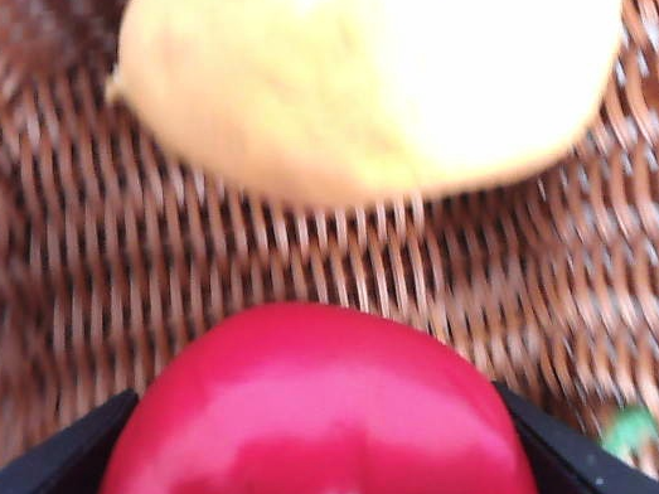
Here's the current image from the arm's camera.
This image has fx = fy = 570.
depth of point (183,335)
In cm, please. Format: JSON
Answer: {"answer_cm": 15.2}
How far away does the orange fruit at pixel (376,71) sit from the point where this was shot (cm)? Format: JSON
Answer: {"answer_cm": 9.0}
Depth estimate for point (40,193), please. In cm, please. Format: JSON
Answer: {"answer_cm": 14.9}
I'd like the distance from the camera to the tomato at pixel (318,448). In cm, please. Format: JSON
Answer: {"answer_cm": 7.6}
